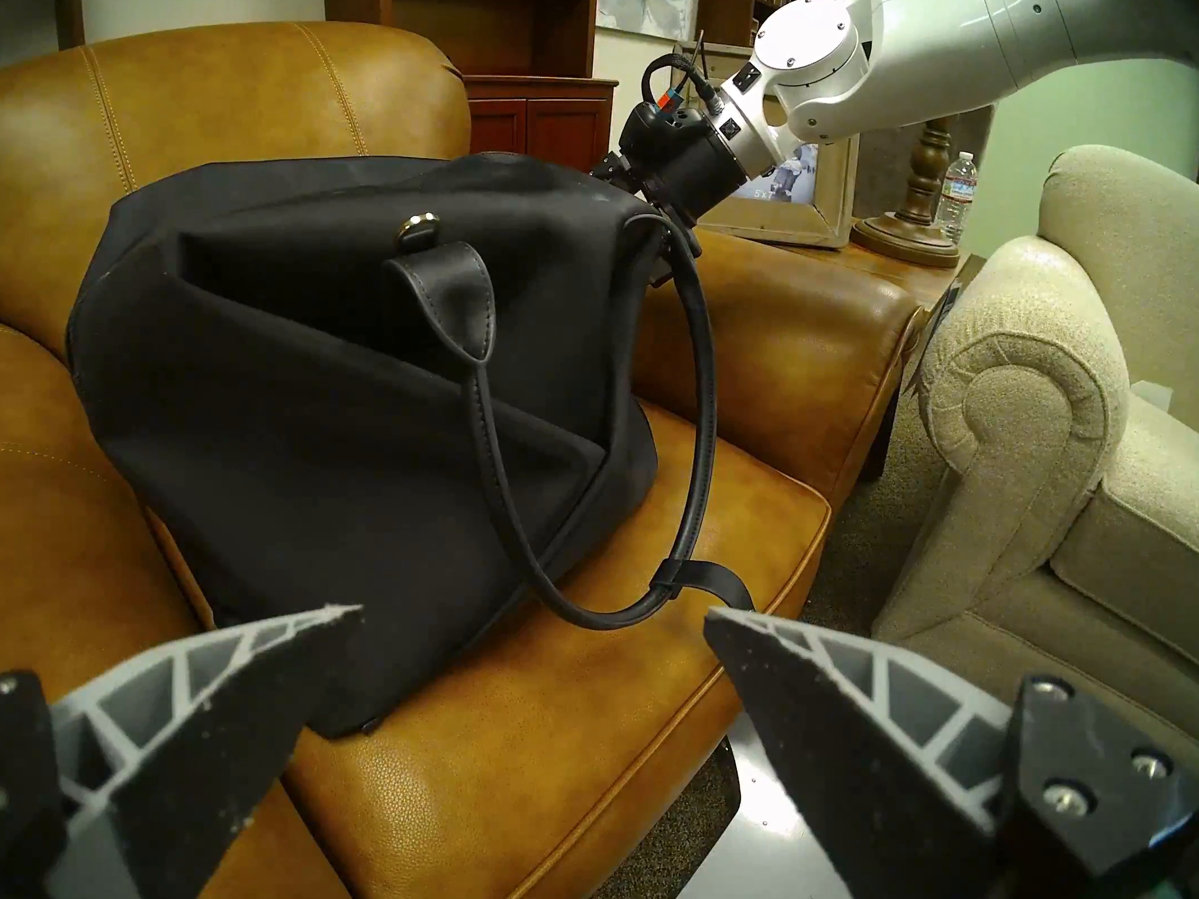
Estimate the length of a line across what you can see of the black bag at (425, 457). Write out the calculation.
Actual size ~ 30.2 cm
Endpoints: (332, 158), (480, 634)
Size in pixels = sqrt((480 - 332)**2 + (634 - 158)**2) = 498 px
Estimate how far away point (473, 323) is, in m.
0.22
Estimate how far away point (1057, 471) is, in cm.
57.5
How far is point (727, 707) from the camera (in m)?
0.41
